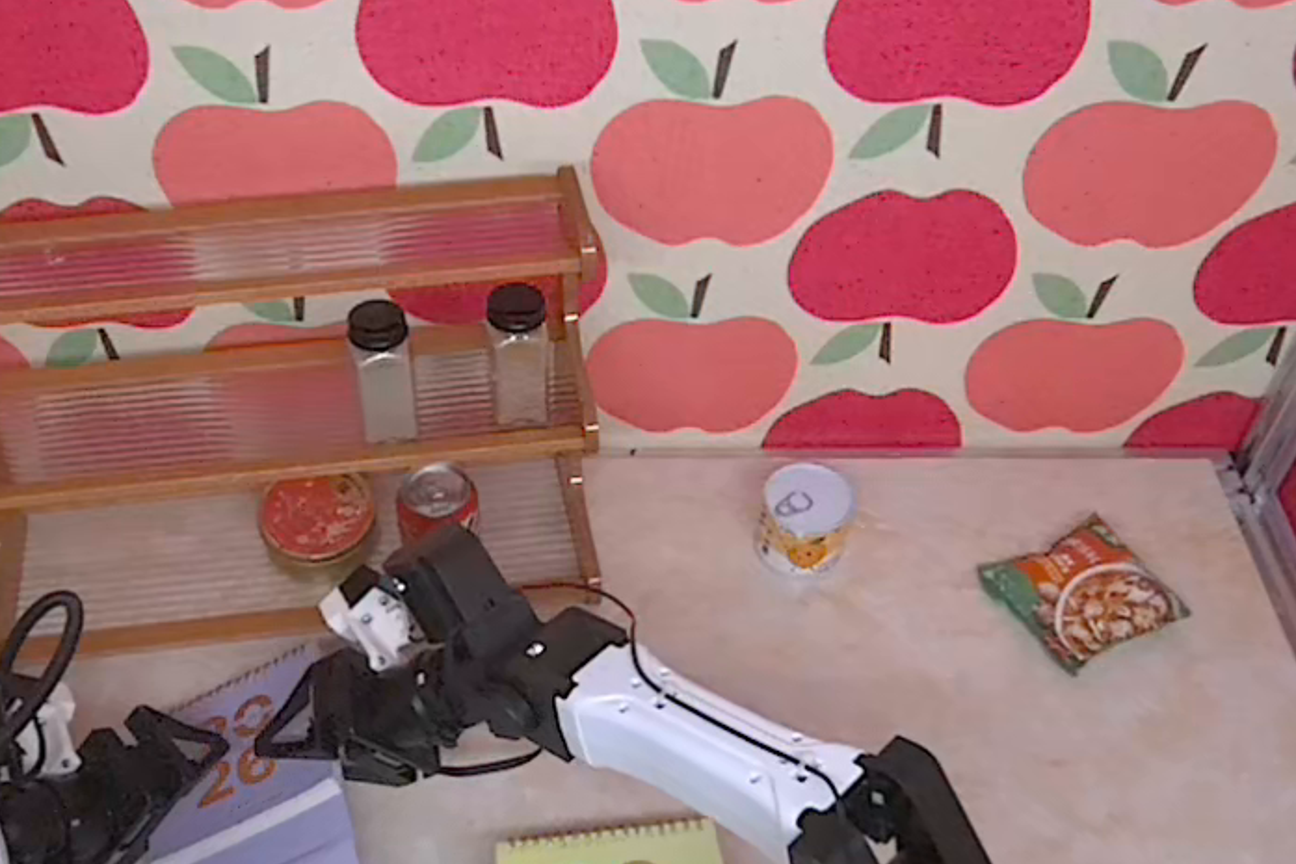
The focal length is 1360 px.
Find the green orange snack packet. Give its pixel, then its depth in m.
(1079, 597), 1.093 m
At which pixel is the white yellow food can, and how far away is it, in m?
(806, 506), 1.113 m
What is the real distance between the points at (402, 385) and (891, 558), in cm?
45.0
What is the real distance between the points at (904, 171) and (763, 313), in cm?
16.6
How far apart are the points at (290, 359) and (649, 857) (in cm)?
54.1
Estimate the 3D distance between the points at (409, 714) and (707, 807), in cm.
23.6
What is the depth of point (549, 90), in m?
1.008
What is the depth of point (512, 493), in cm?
119.1
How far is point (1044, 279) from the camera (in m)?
1.133
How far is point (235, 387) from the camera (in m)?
1.165
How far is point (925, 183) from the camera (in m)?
1.062
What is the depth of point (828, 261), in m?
1.124
